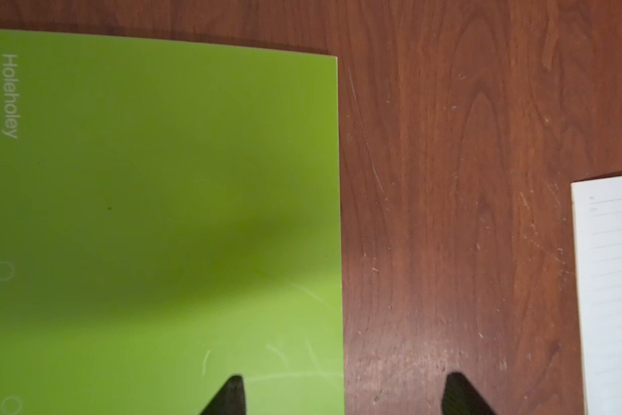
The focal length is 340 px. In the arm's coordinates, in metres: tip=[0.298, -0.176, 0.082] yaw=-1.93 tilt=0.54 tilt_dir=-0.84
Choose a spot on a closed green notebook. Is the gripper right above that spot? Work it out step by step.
Closed green notebook: pixel (143, 206)
Spot straight below the gripper: (313, 302)
Error right in the picture ≈ -0.069 m
Error up in the picture ≈ 0.044 m
Picture right, in the arm's axes = (cos(yaw), sin(yaw)) = (cos(-1.93), sin(-1.93)) = (-0.352, -0.936)
Picture up, in the arm's axes = (-sin(yaw), cos(yaw)) = (0.936, -0.352)
Move = error right · picture right + error up · picture up = -0.069 · (-0.352, -0.936) + 0.044 · (0.936, -0.352) = (0.065, 0.049) m
Target = tip + move = (0.298, -0.176) + (0.065, 0.049) = (0.363, -0.127) m
Distance to move = √(0.065² + 0.049²) = 0.081 m
Lined up (within 0.02 m)? 0.081 ≥ 0.02, so no
